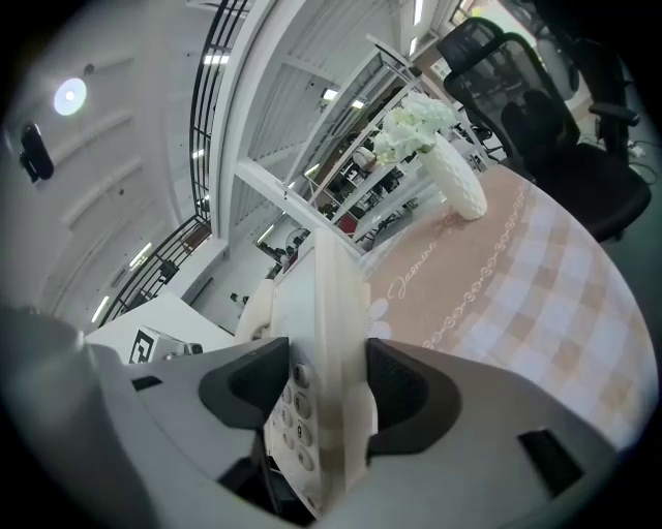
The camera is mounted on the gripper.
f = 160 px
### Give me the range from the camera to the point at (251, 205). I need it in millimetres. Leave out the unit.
4071

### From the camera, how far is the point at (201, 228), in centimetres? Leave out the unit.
360.6

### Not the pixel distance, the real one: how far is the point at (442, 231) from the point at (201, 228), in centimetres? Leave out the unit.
516.1

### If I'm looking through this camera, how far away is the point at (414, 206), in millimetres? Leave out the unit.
2241

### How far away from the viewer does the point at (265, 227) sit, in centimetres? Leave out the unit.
507.4

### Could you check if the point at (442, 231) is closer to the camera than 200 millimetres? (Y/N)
N

